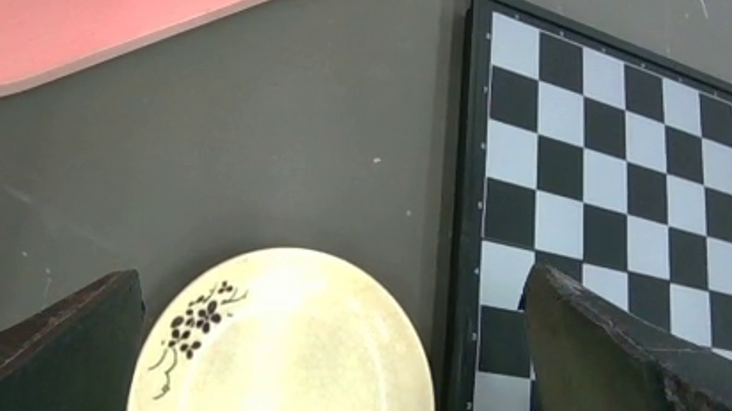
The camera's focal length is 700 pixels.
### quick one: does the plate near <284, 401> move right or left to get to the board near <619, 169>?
right

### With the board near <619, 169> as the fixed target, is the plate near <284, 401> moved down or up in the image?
up

